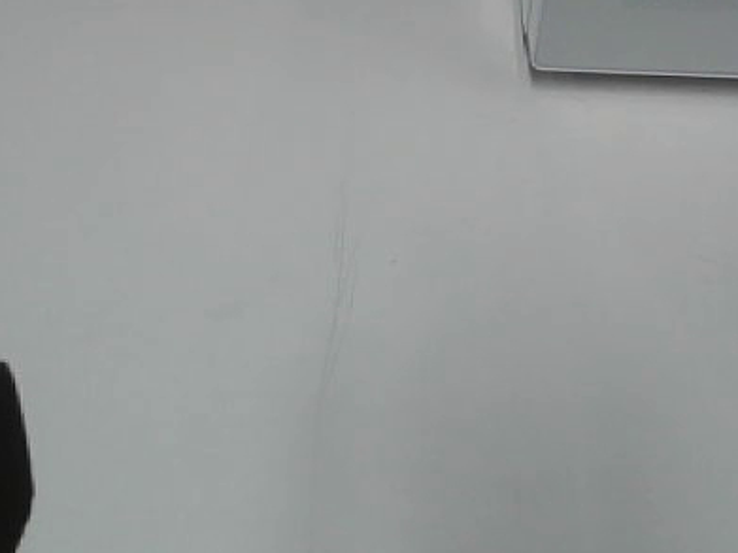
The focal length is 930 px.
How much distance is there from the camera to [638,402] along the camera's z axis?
0.401 meters

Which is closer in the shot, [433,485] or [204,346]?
[433,485]

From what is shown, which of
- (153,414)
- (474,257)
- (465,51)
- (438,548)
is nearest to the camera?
(438,548)

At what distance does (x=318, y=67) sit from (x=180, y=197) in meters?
0.120

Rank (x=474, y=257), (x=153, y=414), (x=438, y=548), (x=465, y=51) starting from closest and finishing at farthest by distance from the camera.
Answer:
1. (x=438, y=548)
2. (x=153, y=414)
3. (x=474, y=257)
4. (x=465, y=51)

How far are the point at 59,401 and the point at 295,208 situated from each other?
0.465 feet

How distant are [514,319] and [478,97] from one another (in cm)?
15.1

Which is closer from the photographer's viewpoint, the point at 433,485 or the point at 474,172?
the point at 433,485

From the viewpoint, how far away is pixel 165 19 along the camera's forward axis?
0.570 metres

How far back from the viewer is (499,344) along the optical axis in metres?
0.421

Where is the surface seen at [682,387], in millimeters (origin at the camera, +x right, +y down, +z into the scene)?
(135, 48, 405)

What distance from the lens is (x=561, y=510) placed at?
37.4 cm

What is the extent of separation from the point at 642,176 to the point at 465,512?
20.5cm

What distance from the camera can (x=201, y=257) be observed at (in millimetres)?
456

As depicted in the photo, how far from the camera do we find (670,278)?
1.441ft

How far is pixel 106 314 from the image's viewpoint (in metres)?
0.438

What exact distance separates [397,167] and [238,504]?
194 mm

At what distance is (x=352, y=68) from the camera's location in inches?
21.12

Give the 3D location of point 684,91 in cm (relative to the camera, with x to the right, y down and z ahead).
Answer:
(17.9, -10.4, 51.5)

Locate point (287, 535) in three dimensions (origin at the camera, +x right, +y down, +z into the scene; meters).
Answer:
(-0.031, 0.099, 0.373)

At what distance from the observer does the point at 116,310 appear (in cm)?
43.9

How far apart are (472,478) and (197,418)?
0.118m

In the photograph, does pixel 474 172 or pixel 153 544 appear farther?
pixel 474 172
